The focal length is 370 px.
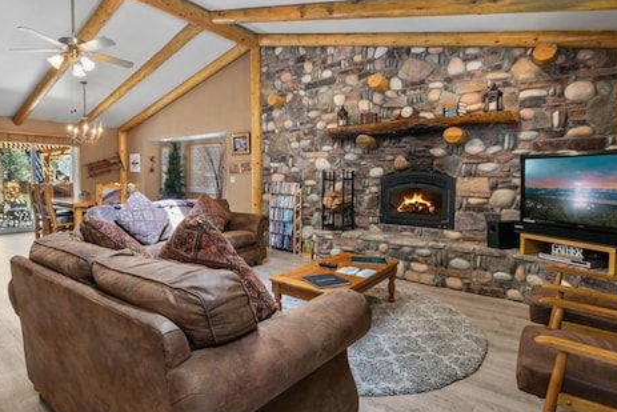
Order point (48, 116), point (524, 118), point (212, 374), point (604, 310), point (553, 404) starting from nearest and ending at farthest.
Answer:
1. point (212, 374)
2. point (553, 404)
3. point (604, 310)
4. point (524, 118)
5. point (48, 116)

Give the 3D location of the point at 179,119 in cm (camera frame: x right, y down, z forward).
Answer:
(-276, -183, 761)

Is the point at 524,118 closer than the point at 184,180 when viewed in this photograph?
Yes

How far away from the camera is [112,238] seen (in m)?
1.84

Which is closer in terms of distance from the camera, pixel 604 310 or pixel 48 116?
pixel 604 310

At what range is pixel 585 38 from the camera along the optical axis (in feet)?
12.4

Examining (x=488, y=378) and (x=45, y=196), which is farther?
(x=45, y=196)

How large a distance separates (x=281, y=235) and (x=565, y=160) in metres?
3.67

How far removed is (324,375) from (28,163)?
335 inches

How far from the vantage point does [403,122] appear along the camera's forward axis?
461cm

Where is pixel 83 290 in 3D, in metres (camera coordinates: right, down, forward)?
(-0.89, 0.33, 1.40)

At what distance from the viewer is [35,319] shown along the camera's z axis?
178cm

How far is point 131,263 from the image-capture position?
4.60ft

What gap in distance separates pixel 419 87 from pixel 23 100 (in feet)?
22.6

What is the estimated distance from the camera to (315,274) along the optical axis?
10.0 feet

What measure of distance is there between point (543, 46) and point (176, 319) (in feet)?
14.4

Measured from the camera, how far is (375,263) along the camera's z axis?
3438 millimetres

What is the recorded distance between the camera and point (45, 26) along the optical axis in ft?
14.6

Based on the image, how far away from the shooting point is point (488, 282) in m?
4.04

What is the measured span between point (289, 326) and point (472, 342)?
2.04m

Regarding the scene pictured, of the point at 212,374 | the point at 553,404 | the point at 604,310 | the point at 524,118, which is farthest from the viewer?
the point at 524,118

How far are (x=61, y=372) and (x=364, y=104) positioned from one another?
461 centimetres

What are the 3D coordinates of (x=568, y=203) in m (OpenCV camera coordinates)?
(2.39, -0.03, 3.77)
